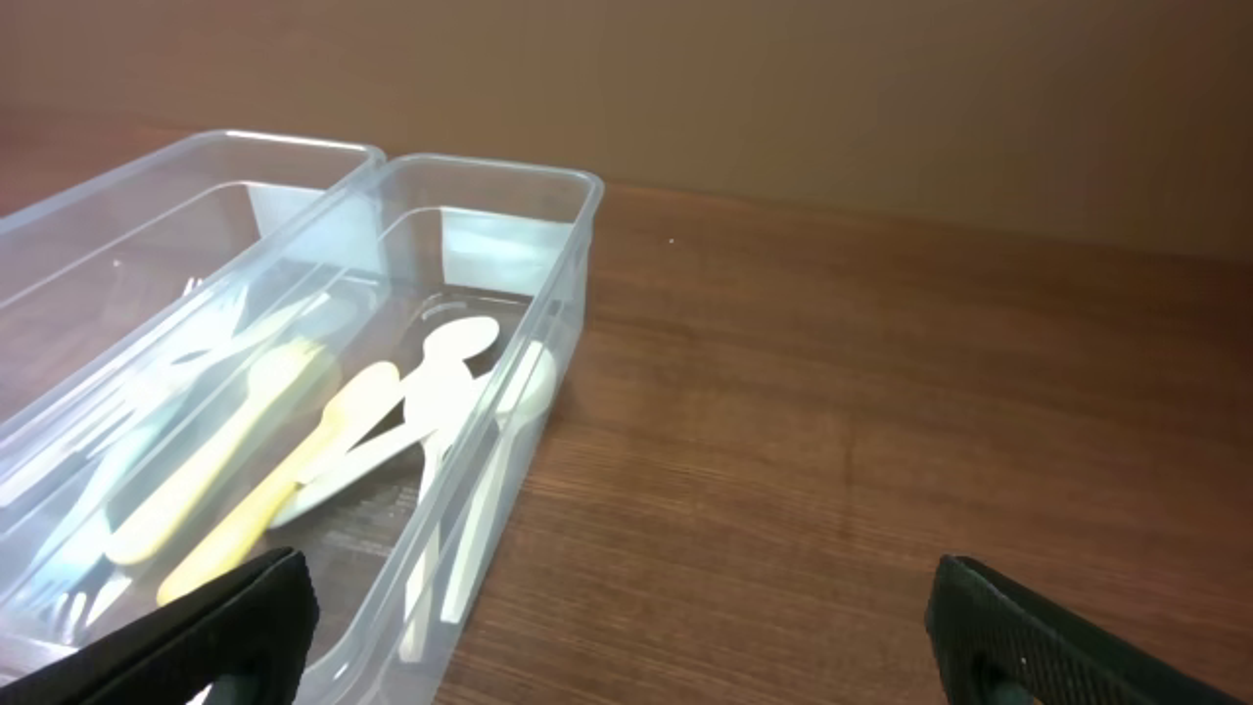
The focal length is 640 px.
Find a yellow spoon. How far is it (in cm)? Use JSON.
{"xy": [153, 519], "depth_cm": 28.0}
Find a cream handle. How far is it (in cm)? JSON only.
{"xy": [220, 551], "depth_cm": 25.5}
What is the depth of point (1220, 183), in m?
0.507
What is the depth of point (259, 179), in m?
0.417
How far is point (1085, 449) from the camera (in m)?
0.356
